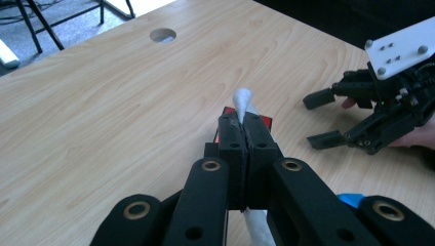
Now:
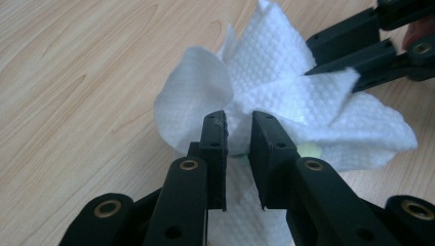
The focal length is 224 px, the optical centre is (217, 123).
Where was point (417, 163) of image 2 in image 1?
[334, 174]
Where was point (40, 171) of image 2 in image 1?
[107, 154]
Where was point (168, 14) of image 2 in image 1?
[193, 76]
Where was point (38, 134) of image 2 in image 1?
[108, 133]
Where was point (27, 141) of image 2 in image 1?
[100, 137]
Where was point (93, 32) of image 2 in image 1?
[147, 81]
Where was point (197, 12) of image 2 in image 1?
[211, 77]
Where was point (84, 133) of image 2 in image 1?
[136, 136]
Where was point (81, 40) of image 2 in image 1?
[139, 84]
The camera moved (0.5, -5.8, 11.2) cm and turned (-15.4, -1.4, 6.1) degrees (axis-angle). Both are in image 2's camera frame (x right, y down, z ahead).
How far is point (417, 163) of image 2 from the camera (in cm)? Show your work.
In image 1: (334, 174)
Lens distortion: small
Without the rotation = (334, 174) rotated by (15.4, 1.4, -6.1) degrees = (341, 100)
Shift in x = 341 - 417 = -76 px
Pixels from centre = 341 - 217 = 124 px
Depth = (focal length × move right - pixels from centre × move ahead) / shift = (224 × 0.5 - 124 × 11.2) / (-76) = (112 - 1388.8) / (-76) = -1276.8 / (-76) = 16.8 cm
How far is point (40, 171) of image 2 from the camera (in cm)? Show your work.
In image 1: (107, 154)
Lens distortion: small
Without the rotation = (107, 154) rotated by (15.4, 1.4, -6.1) degrees = (115, 105)
Shift in x = 115 - 40 = 75 px
Pixels from centre = 115 - 217 = -102 px
Depth = (focal length × move right - pixels from centre × move ahead) / shift = (224 × 0.5 - (-102) × 11.2) / 75 = (112 - (-1142.4)) / 75 = 1254.4 / 75 = 16.7 cm
